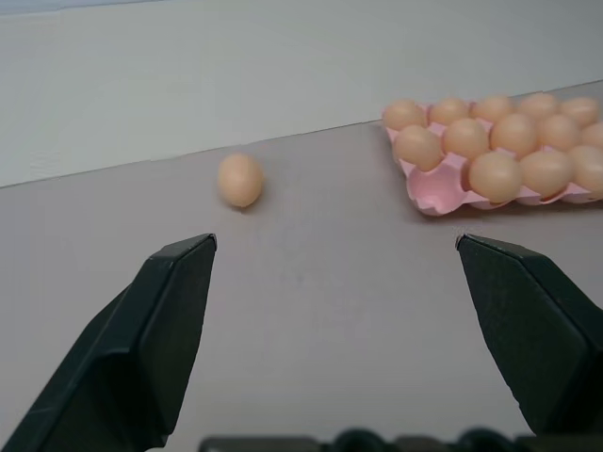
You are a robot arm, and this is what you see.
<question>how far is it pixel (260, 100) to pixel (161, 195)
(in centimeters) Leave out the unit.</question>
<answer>17</answer>
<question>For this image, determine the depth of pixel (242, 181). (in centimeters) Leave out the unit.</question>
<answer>30</answer>
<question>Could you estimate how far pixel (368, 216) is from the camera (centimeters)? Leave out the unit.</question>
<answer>32</answer>
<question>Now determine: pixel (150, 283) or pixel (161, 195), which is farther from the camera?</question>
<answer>pixel (161, 195)</answer>
